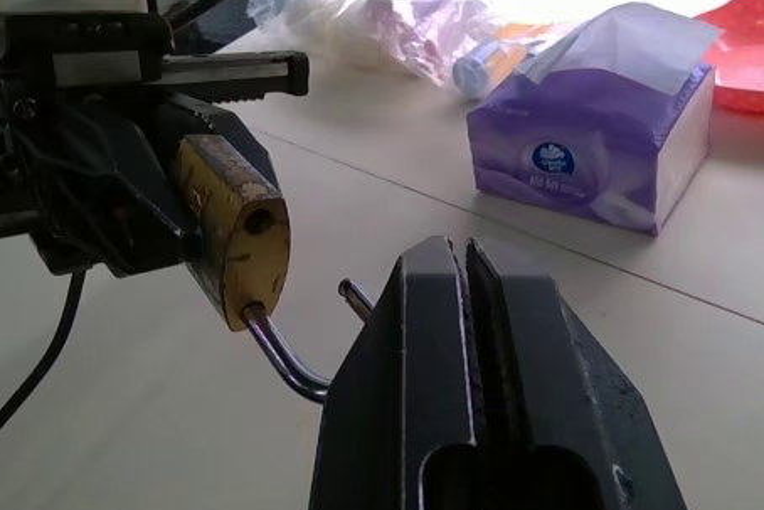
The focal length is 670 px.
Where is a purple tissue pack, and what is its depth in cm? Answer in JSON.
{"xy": [584, 142], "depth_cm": 37.2}
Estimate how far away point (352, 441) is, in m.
0.064
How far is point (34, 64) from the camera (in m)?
0.154
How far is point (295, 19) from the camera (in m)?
0.644
